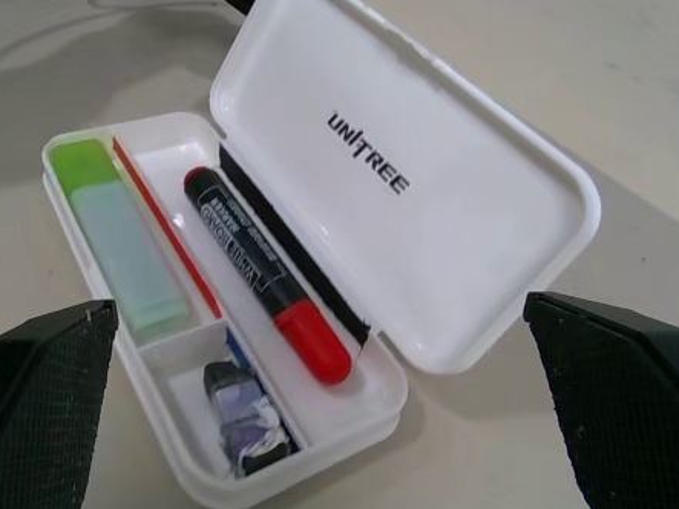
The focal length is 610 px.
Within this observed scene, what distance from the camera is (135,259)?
0.260 metres

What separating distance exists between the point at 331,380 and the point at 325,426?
0.019 m

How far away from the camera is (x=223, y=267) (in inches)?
10.82

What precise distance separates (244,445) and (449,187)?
12.5 centimetres

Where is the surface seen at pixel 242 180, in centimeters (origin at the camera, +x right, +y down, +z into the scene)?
(-4.9, -3.8, 30.5)

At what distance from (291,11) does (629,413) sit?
27.3 centimetres

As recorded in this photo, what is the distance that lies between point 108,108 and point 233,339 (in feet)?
0.639

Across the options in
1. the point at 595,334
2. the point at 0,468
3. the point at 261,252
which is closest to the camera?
the point at 0,468

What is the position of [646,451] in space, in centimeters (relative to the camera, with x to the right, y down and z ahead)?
(3.6, 2.3, 7.4)

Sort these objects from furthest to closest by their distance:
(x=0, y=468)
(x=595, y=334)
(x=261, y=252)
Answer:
(x=261, y=252) → (x=595, y=334) → (x=0, y=468)

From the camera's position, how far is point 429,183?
249mm

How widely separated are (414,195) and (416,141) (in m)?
0.022

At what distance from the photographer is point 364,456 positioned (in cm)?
22.0

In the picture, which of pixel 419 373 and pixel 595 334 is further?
pixel 419 373

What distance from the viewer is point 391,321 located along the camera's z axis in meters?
0.257

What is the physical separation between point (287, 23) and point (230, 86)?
0.160ft

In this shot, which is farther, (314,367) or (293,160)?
(293,160)

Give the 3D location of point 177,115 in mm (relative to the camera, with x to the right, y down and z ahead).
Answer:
(-90, -77, 330)

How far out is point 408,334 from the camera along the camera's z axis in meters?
0.250

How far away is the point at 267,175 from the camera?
313 millimetres

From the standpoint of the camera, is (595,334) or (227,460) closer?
(595,334)

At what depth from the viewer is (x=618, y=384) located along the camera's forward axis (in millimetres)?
80

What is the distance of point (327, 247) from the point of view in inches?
11.18
